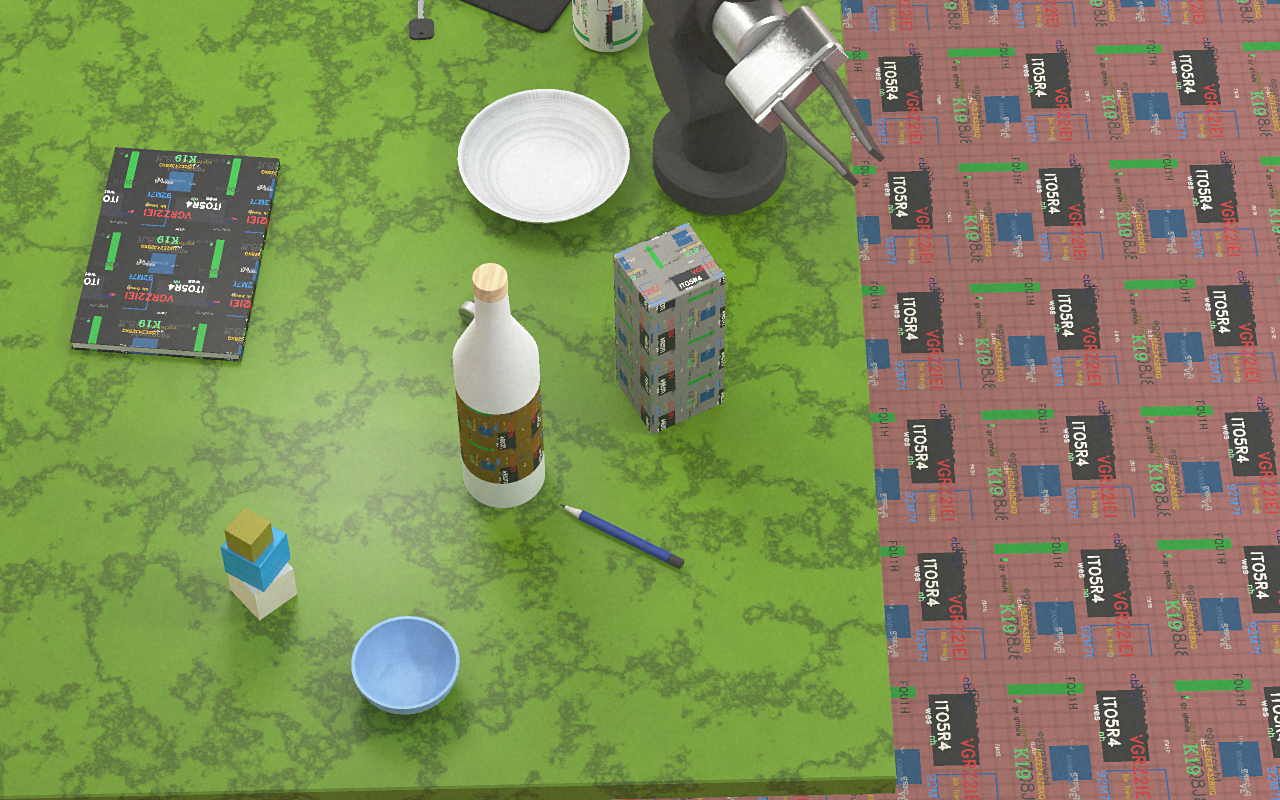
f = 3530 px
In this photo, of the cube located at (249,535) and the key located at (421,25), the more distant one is the key.
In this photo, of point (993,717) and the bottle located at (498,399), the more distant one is point (993,717).
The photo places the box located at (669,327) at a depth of 3.17 meters.
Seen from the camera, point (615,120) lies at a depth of 3.47 meters.
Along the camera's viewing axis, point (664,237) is 3.18 meters out.
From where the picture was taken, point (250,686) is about 3.14 meters away.
